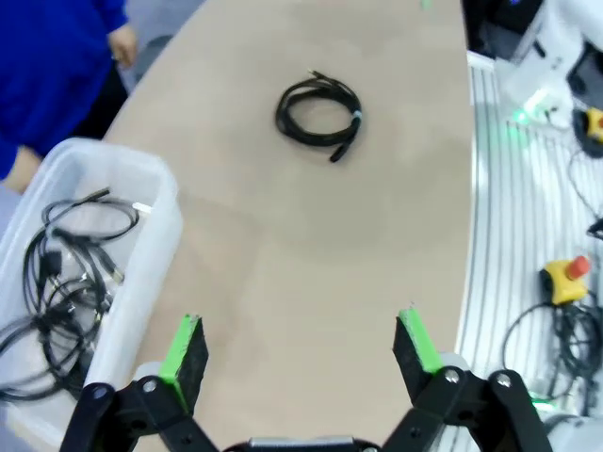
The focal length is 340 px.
Are the camera and the point at (15, 347) separated by more than 60 centimeters?

no

How far is the point at (440, 73) from where the picture was taken? Answer in a sentence.

The distance between the lens and the point at (440, 73) is 55.3 centimeters.

What is the true 3D distance from the point at (269, 217) to the point at (148, 14)? Answer in a sentence.

The direct distance between the point at (269, 217) and the point at (148, 14) works out to 232.7 centimeters.

Nearer to camera: the point at (27, 66), or the point at (148, 14)? Answer in a sentence.

Between the point at (27, 66) and the point at (148, 14), the one closer to the camera is the point at (27, 66).

Depth reading at the point at (167, 228)? Answer in a sentence.

The point at (167, 228) sits 37.6 centimeters from the camera.

Please determine how far apart the point at (27, 66) and the point at (66, 315) are. Answer in a sentence.

Going straight from the point at (27, 66) to the point at (66, 315) covers 47.5 centimeters.

How far does the point at (66, 315) lie from the point of view of this shot? Answer in a sentence.

The picture puts the point at (66, 315) at a depth of 35.9 centimeters.

So how far away from us is the point at (269, 217) in this picture? Answer in a sentence.

The depth at the point at (269, 217) is 44.8 centimeters.

